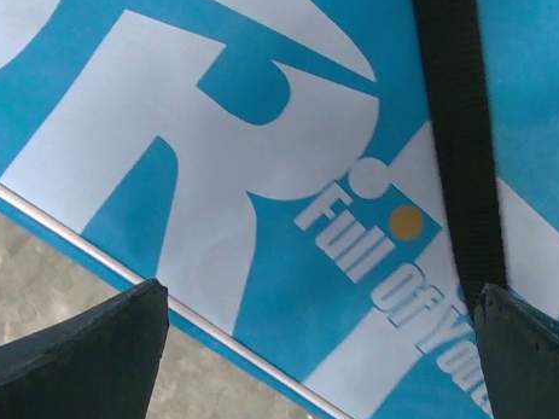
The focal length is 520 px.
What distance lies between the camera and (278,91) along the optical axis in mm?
161

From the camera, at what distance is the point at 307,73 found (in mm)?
159

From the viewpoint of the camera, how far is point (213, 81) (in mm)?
160

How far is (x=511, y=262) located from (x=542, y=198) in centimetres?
2.4

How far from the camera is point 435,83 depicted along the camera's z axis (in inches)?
6.16

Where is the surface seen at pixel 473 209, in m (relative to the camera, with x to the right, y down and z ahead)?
(0.064, 0.000, 0.164)

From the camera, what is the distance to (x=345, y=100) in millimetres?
161

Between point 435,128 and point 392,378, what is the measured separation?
3.51 inches

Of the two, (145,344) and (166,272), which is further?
(166,272)

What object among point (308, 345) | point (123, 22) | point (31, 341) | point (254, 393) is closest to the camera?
point (31, 341)

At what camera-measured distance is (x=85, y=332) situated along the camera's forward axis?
4.15 inches

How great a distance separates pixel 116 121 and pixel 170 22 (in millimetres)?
33

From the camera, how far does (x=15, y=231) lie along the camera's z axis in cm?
18.6

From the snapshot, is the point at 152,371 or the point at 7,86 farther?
the point at 7,86

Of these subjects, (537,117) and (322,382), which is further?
(322,382)

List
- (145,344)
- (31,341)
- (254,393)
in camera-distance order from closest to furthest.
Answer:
(31,341) < (145,344) < (254,393)

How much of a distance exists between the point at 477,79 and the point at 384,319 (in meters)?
0.08

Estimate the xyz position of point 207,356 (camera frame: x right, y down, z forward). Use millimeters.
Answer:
(-26, 55, 197)

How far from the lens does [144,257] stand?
0.569 feet

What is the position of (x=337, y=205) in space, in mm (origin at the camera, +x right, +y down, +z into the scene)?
(19, -1, 168)

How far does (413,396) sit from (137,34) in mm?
150

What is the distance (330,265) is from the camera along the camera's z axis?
172 millimetres

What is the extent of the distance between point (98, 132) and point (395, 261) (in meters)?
0.10
